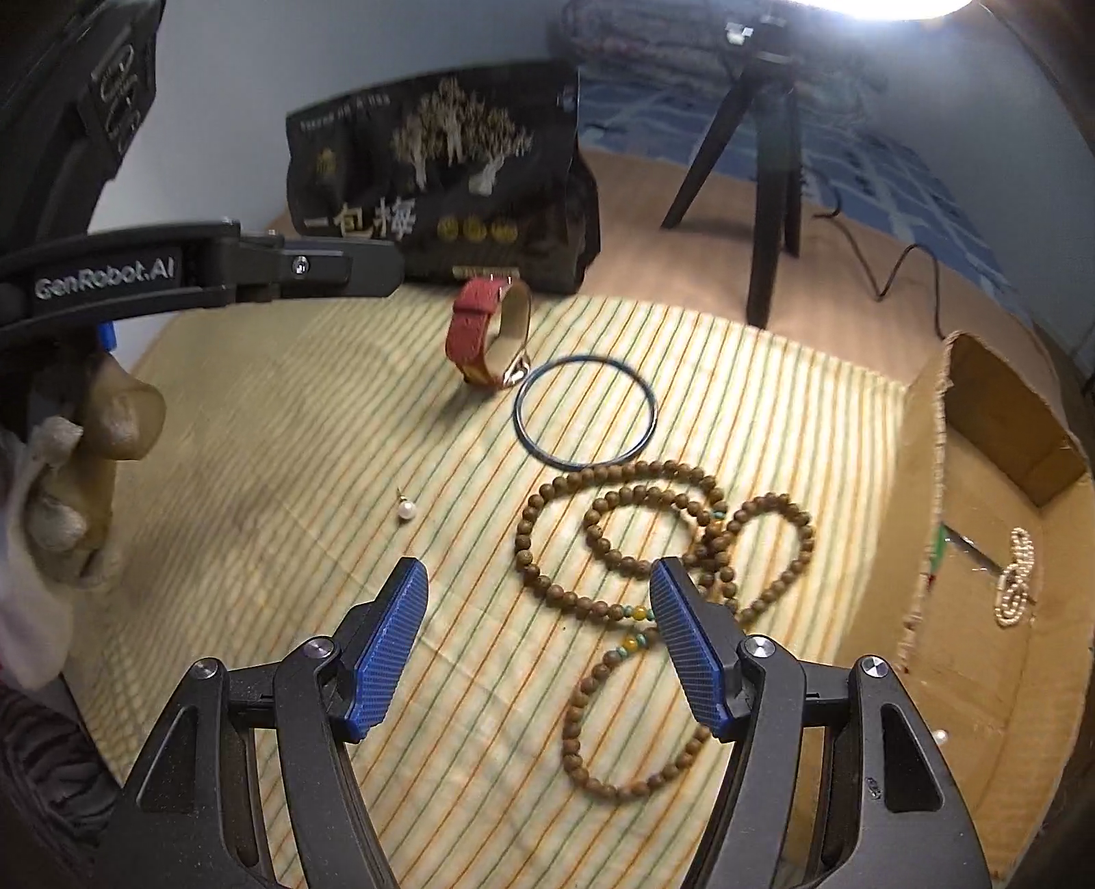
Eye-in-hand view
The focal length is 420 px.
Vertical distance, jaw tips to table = 3.8cm
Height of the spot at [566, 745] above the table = 0.0cm
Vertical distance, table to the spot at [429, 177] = 7.9cm
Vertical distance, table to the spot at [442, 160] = 9.0cm
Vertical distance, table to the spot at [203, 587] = 0.0cm
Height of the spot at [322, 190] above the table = 8.1cm
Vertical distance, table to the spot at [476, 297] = 5.1cm
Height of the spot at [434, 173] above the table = 8.2cm
